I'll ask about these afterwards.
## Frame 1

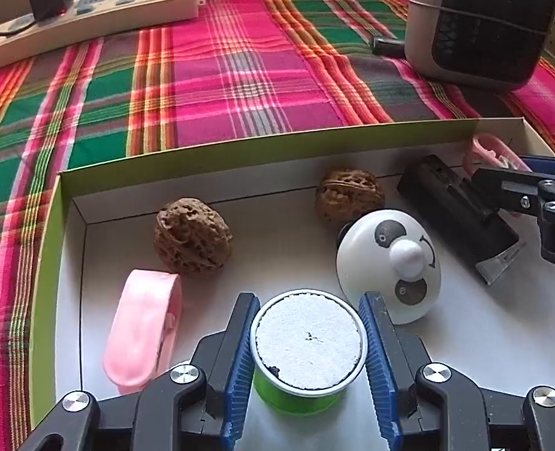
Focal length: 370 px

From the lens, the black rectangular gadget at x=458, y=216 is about 14.6 centimeters away.
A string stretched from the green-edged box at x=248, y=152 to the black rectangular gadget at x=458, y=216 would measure 9.5 centimeters.
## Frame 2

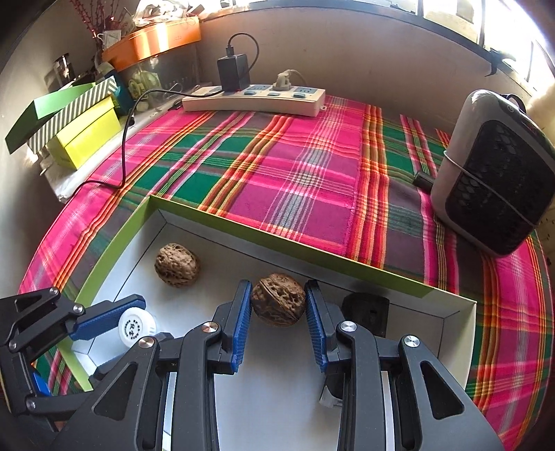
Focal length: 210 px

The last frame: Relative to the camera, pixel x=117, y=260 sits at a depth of 12.7 centimeters.
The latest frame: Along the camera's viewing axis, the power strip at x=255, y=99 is 28.0 centimeters out.
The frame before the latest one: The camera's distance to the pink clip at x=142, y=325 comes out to 11.0 centimeters.
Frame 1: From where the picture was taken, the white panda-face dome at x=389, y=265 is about 13.0 centimeters away.
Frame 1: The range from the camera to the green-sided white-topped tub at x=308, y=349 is 9.9 centimeters.
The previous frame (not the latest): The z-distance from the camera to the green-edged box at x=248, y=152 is 15.1 centimeters.
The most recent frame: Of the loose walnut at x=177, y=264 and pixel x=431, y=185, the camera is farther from pixel x=431, y=185.
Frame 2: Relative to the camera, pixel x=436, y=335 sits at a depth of 10.2 centimeters.
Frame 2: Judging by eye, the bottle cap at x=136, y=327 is 10.0 centimeters from the camera.
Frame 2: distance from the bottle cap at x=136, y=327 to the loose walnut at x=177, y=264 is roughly 5.0 centimeters
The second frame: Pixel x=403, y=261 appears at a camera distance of 14.0 centimeters.
